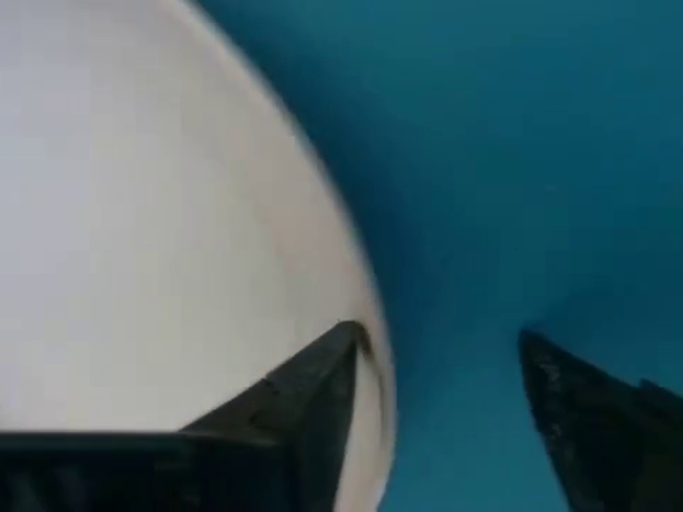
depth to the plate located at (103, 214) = 4.9 in
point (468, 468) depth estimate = 4.8 in
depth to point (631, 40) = 2.8 in
